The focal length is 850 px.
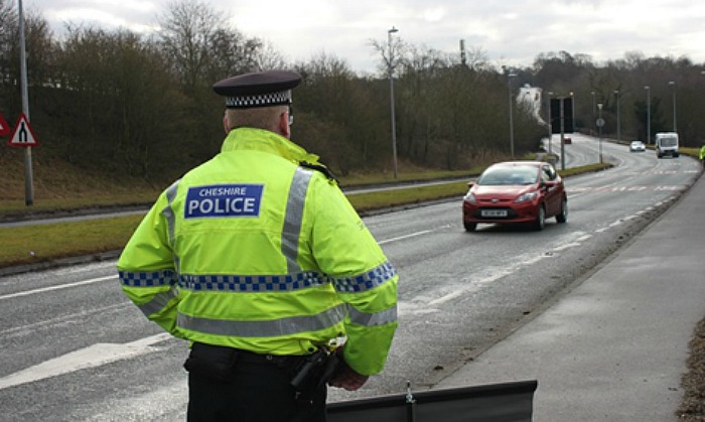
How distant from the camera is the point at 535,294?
10914 millimetres

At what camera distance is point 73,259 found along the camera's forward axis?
15250mm

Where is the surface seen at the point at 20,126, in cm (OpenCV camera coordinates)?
(-964, -246, 2483)

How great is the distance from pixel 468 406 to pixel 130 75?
3968cm

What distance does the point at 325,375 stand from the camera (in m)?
2.75

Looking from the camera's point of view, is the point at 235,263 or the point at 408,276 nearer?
the point at 235,263

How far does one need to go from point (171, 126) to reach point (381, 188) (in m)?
11.1

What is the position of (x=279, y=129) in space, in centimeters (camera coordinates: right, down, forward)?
(-25, -28, 295)

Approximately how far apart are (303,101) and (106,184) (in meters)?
22.4

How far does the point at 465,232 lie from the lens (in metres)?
20.1

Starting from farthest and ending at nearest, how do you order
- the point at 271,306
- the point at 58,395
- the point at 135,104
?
the point at 135,104, the point at 58,395, the point at 271,306

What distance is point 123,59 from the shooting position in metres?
40.6

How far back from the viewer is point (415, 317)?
9.42 meters

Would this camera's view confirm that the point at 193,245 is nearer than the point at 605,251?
Yes

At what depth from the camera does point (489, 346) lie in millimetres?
7348

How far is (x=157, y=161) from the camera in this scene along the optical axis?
4322 centimetres

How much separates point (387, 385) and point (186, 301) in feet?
12.6

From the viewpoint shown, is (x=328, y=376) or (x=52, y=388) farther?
(x=52, y=388)

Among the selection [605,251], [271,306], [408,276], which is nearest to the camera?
[271,306]

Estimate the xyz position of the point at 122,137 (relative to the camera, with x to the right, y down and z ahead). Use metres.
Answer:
(-11.37, -3.63, 42.25)

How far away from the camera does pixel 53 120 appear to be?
140ft

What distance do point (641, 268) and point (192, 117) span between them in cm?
3560

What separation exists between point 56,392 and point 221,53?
142ft
